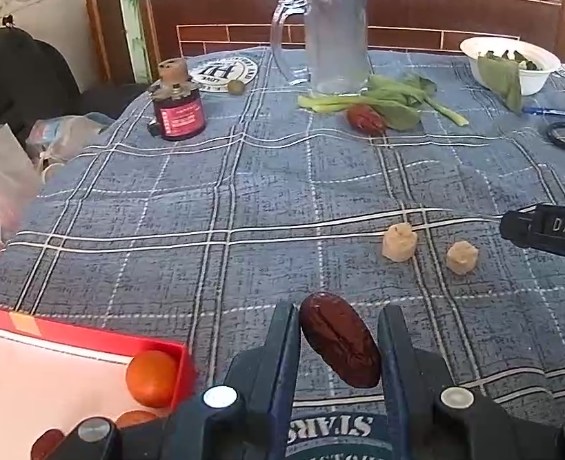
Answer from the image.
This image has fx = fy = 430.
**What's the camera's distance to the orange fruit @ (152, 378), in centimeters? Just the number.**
21.2

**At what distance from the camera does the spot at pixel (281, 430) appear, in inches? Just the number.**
3.2

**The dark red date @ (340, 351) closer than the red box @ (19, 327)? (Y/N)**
Y

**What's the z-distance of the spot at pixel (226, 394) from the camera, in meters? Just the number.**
0.083

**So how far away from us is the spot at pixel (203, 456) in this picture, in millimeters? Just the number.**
67

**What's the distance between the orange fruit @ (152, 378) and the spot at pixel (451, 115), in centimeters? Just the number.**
43.0

